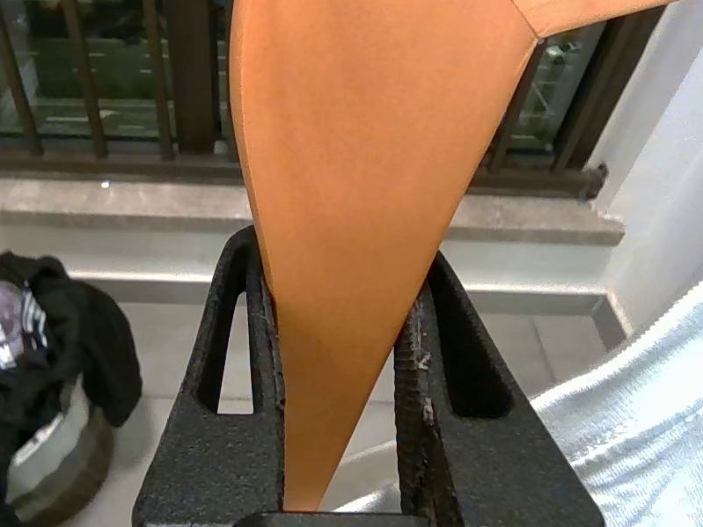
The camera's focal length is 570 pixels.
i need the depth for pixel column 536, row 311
130.0 centimeters

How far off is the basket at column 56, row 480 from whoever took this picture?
75.3 centimeters

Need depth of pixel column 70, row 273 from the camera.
113.4 centimeters

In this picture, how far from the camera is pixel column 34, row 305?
73.8 centimeters

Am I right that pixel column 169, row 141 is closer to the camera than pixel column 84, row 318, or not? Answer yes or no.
no

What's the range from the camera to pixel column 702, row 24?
90.8 centimeters

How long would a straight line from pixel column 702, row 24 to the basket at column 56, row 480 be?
114.9 centimeters

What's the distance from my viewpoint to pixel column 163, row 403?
105.6 centimeters

